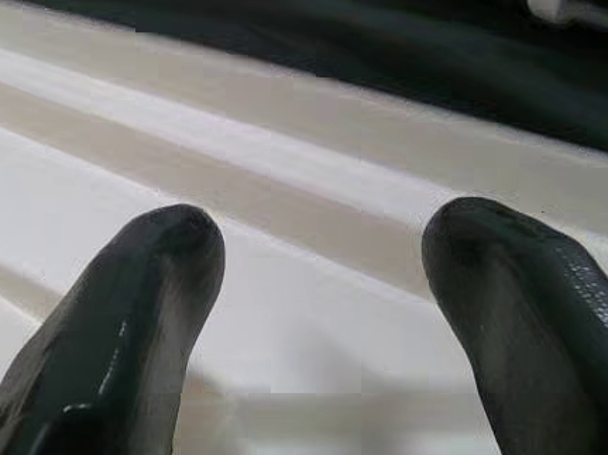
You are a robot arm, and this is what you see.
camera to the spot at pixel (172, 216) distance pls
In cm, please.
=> 8.7 cm
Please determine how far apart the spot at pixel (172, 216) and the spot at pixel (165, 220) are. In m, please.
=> 0.002 m
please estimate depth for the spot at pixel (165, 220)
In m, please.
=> 0.085 m
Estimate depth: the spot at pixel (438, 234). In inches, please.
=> 3.8 in
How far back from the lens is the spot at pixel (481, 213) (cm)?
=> 8.9 cm
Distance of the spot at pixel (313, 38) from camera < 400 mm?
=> yes
